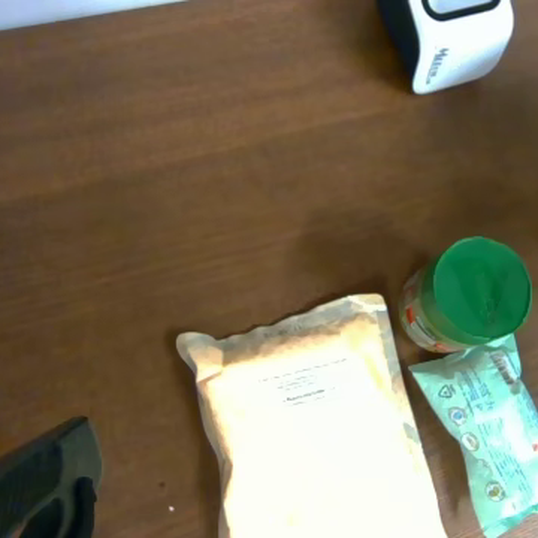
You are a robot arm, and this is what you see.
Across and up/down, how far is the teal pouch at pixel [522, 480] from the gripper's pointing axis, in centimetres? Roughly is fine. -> 12 centimetres to the right / 19 centimetres down
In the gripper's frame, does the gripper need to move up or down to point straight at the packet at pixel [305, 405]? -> down
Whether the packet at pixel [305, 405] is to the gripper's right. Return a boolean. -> false
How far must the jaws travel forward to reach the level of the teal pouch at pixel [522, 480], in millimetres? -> around 156 millimetres
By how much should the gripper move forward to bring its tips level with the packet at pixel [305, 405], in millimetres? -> around 181 millimetres
